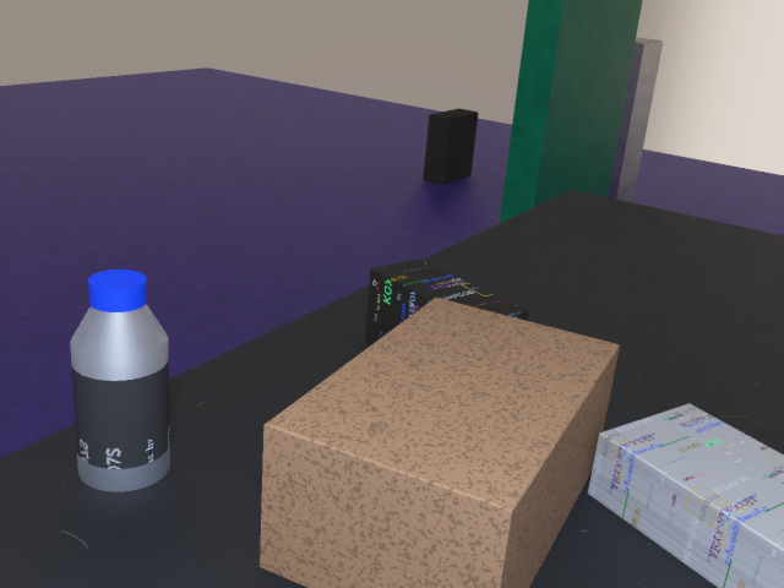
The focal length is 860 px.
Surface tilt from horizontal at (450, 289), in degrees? 0
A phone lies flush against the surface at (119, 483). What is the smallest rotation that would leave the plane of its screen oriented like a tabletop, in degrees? 90
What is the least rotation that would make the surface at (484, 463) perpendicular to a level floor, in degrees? 90
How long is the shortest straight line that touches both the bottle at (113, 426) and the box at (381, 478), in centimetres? 9.2
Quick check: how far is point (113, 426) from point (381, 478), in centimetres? 17.1
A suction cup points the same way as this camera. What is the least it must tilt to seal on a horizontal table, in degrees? 68
